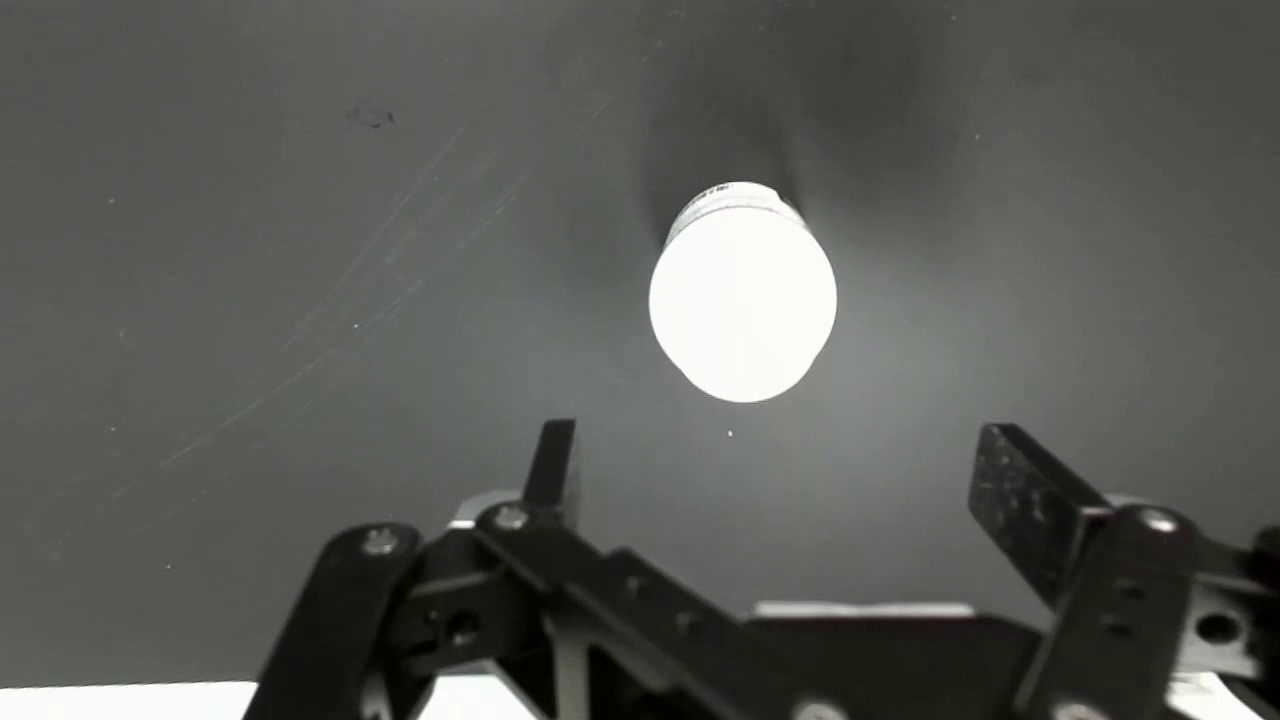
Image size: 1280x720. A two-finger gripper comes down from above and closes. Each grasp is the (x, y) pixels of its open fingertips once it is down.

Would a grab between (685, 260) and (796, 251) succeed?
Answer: No

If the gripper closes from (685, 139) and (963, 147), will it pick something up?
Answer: No

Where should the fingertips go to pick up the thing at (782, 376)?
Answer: [[624, 299], [858, 270]]

